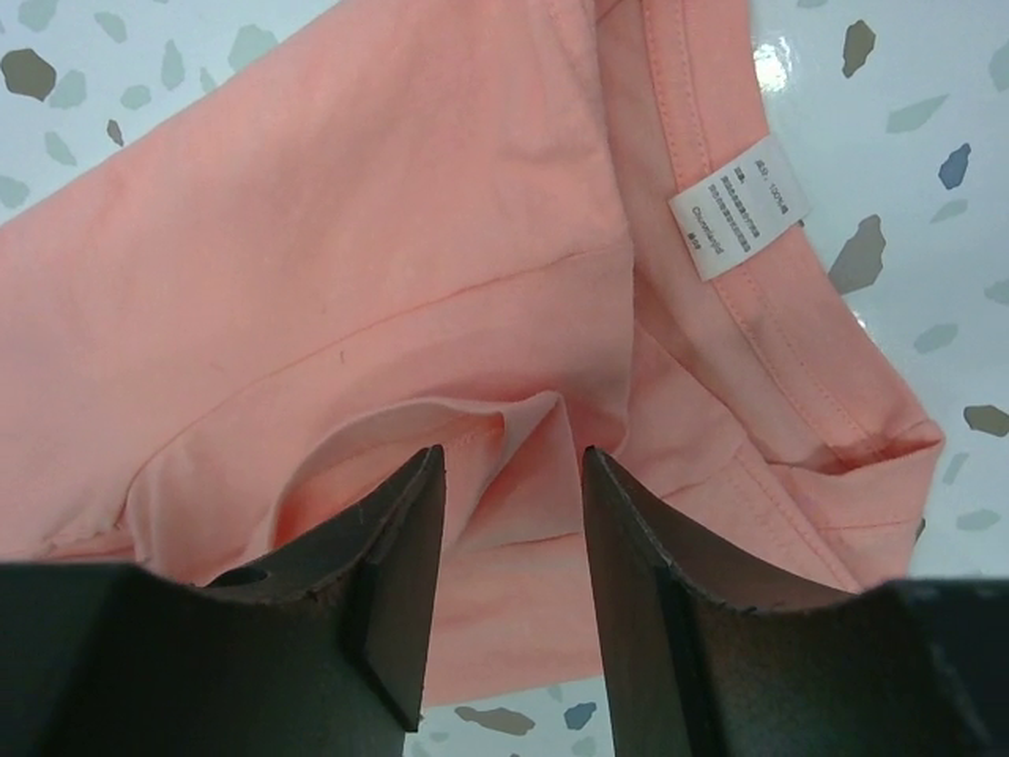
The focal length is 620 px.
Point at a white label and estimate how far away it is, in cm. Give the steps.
Position in the image: (748, 204)
Edge pixels: (688, 243), (793, 174)
Size in the image = √((793 − 688)² + (243 − 174)²) = 126 px
Physical size ≈ 3.3 cm
Depth = focal length × physical size / size in the image = 620 × 3.3 / 126 = 16.2 cm
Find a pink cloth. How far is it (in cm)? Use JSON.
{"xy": [401, 243], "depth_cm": 19.2}
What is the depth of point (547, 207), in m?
0.175
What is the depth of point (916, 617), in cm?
3.2
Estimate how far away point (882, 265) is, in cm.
17.2
